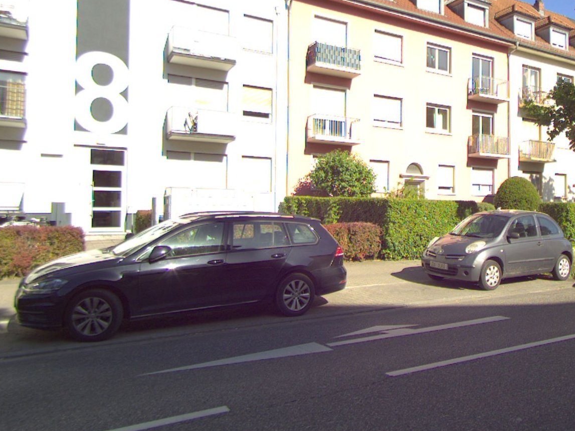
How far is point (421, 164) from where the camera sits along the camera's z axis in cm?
2368

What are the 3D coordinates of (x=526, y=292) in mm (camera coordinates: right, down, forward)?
(4487, 1416, 8811)

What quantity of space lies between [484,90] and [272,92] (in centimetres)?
1151

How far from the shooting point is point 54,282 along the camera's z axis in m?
6.46

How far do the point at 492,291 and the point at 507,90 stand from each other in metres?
20.8

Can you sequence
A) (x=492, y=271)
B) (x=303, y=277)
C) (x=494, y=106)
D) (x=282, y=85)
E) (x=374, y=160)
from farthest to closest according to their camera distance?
(x=494, y=106), (x=374, y=160), (x=282, y=85), (x=492, y=271), (x=303, y=277)

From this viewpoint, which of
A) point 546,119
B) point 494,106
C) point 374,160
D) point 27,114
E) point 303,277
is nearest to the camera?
point 303,277

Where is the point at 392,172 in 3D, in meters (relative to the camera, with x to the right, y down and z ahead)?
(5.02, -1.96, 23.08)

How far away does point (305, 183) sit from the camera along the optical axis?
2122 centimetres

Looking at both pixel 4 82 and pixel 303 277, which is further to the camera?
pixel 4 82

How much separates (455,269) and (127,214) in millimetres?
12840

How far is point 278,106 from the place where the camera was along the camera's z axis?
2067 cm

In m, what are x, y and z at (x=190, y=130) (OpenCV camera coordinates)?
(-3.56, -3.10, 19.17)

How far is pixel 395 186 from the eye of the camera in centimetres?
2095

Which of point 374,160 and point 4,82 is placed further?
point 374,160

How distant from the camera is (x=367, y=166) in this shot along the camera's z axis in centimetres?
1927

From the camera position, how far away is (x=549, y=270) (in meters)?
10.3

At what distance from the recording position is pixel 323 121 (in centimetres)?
2516

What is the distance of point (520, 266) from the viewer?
32.3ft

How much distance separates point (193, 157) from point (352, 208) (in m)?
7.09

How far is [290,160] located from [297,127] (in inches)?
55.8

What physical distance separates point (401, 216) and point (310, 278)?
697cm
